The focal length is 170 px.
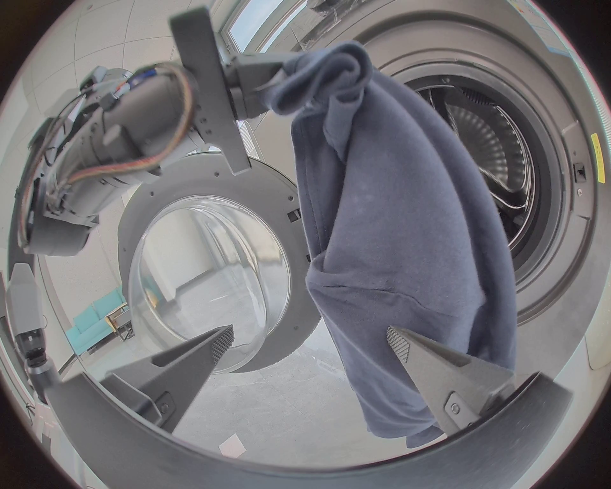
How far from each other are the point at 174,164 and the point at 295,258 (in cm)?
26.2

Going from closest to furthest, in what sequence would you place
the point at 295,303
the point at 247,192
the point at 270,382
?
the point at 247,192
the point at 295,303
the point at 270,382

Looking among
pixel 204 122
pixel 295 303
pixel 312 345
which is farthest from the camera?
pixel 312 345

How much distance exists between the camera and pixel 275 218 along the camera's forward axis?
10.20 inches

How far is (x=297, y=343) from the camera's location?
302 mm

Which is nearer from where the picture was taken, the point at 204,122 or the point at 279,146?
the point at 204,122

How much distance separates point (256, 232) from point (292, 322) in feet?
0.579

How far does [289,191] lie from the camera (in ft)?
0.839

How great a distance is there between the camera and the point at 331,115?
6.7 cm

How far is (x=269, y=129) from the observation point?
28.3cm

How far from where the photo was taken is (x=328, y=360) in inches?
19.81

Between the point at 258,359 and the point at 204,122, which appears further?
the point at 258,359

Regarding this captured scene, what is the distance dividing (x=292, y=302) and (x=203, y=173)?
10.48 inches

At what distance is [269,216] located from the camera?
10.13 inches

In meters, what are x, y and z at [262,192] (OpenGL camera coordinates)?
(-0.069, 0.082, -0.249)

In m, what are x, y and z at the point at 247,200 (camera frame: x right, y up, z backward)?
(-0.092, 0.069, -0.248)

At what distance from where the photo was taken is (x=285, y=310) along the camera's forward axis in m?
0.285

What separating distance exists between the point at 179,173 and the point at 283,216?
19.2cm

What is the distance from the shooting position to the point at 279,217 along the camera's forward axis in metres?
0.260

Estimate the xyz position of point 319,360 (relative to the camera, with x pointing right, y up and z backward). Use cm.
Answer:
(4.9, -41.9, -51.6)

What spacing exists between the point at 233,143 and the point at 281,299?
0.253 m

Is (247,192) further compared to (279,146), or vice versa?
(279,146)

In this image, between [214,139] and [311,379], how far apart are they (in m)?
0.634
